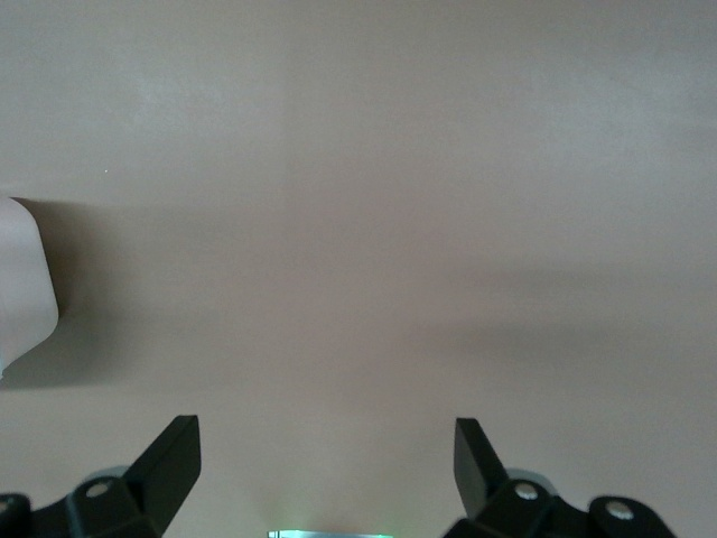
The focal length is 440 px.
Estimate, in the real 3D scene, the distance from the surface at <402, 226> to the surface at <179, 349>. (in inches) Tell me briefly.
Answer: 13.6 inches or so.
which of the surface at <179, 349> and the surface at <175, 34> does the camera see from farther away
Tell me briefly.
Answer: The surface at <179, 349> sits farther back.
Depth to the surface at <326, 311>, please. (in inches) Tell me briefly.
Answer: It's 22.7 inches away.
Give the 3D distance separating the surface at <175, 34> and the surface at <640, 91>. (in inches) Tell me briefly.
Answer: Close to 21.6 inches.
How far is the surface at <549, 223> located from the surface at <326, 311> in inches? Tell me briefly.
Answer: Around 12.1 inches, point to point.
I need to know: is the surface at <640, 91> over 10 inches from the camera?
Answer: yes
